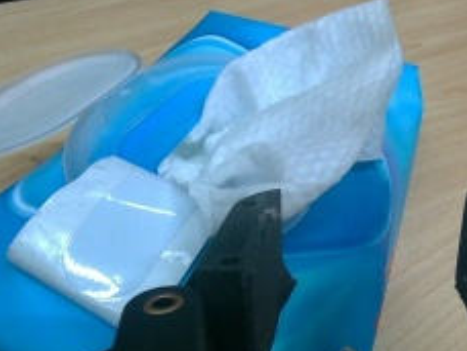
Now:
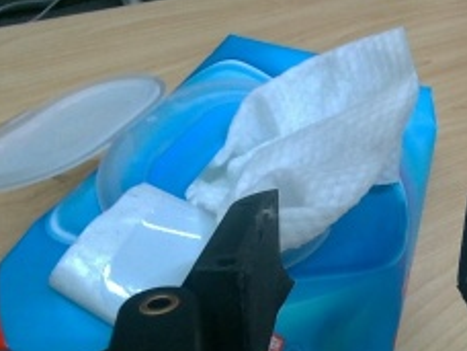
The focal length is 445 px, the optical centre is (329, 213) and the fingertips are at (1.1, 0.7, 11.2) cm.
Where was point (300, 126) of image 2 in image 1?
[279, 99]
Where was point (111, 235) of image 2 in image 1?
[74, 207]
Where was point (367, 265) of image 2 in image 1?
[348, 244]
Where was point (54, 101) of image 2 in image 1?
[26, 77]
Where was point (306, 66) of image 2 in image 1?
[285, 38]
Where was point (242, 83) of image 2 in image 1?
[221, 58]
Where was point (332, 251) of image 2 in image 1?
[311, 228]
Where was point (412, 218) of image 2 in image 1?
[396, 197]
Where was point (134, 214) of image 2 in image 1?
[100, 187]
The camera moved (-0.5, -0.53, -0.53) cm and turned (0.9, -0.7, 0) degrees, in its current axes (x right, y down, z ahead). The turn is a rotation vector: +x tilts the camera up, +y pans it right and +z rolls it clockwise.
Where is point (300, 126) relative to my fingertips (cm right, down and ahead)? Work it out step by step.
Match in image 1: (279, 99)
Lens distortion: small
Without the rotation = (279, 99) rotated by (-0.9, 0.7, 0) degrees = (285, 107)
Parallax in y = 107 - 126 = -19 px
Pixels from centre = 107 - 213 = -106 px
Depth = (focal length * move down - pixels from centre * move ahead) / parallax = (445 * (-0.53) - (-106) * (-0.53)) / (-19) = (-235.85 - 56.18) / (-19) = -292.03 / (-19) = 15.4 cm
Right of the camera = (x - centre x) * depth / focal length = (300 - 329) * 15.4 / 445 = -1.0 cm
Down from the camera = (y - centre y) * depth / focal length = (126 - 213) * 15.4 / 445 = -3.0 cm
From the fingertips = (right, down, depth) - fingertips = (-1.0, -3.0, 15.4) - (1.1, 0.7, 11.2) = (-2.1, -3.7, 4.2) cm
Between the fingers? no
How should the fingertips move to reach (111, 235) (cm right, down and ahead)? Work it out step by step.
Match in image 1: (74, 207)
Lens distortion: small
Without the rotation = (74, 207) rotated by (-0.9, 0.7, 0) degrees = (81, 214)
Parallax in x = 81 - 111 = -30 px
Pixels from centre = 81 - 329 = -248 px
Depth = (focal length * move right - pixels from centre * move ahead) / parallax = (445 * (-0.5) - (-248) * (-0.53)) / (-30) = (-222.5 - 131.44) / (-30) = -353.94 / (-30) = 11.8 cm
Right of the camera = (x - centre x) * depth / focal length = (111 - 329) * 11.8 / 445 = -5.8 cm
Down from the camera = (y - centre y) * depth / focal length = (235 - 213) * 11.8 / 445 = 0.6 cm
From the fingertips = (right, down, depth) - fingertips = (-5.8, 0.6, 11.8) - (1.1, 0.7, 11.2) = (-6.9, -0.1, 0.6) cm
Between the fingers? no
